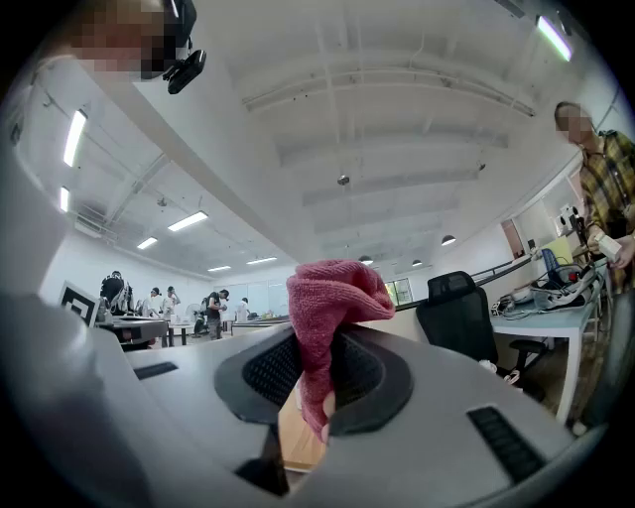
| front-most of the spot at (399, 145), the cloth at pixel (326, 318) | The cloth at pixel (326, 318). |
| the spot at (301, 259) z distance from camera | 3.42 m. |
| the spot at (446, 231) depth (from camera) | 4.41 m. |
| camera-to-spot at (453, 300) distance | 0.71 m. |
| foreground pick, the spot at (268, 338) vs the spot at (404, 156) | The spot at (268, 338). |
| real distance the spot at (295, 183) to the spot at (268, 338) | 3.21 m. |
